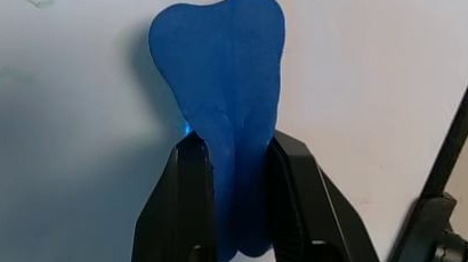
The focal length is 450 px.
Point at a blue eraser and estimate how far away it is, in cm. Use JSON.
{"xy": [216, 54], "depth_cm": 11.8}
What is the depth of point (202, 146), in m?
0.113
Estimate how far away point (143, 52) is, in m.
0.161
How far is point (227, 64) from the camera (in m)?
0.118
